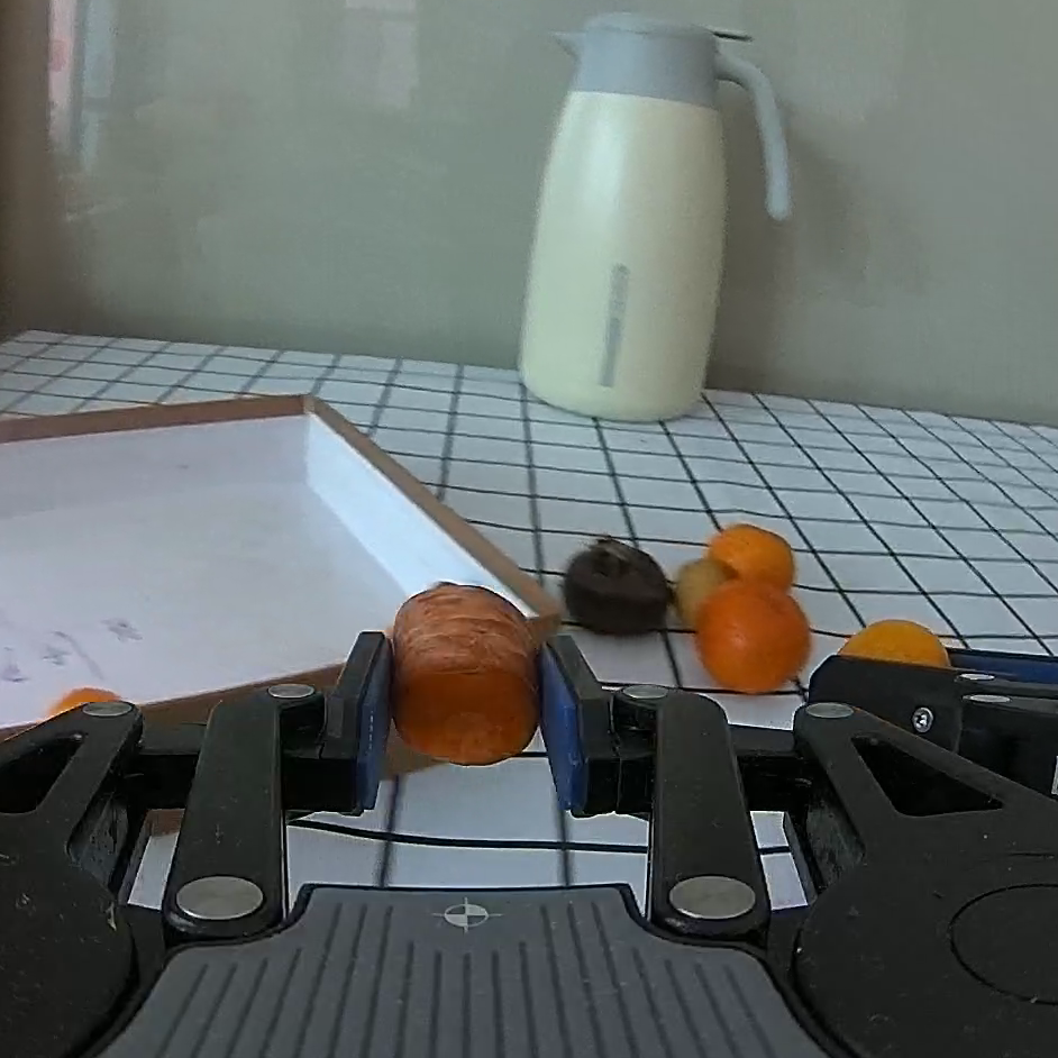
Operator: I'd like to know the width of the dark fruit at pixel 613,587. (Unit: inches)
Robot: 1.6
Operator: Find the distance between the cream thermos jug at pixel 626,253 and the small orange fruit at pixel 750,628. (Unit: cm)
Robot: 31.2
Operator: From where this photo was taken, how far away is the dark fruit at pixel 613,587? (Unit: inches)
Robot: 12.2
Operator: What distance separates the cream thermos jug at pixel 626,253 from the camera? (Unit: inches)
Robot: 20.4
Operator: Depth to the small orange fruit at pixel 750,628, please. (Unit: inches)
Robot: 10.5
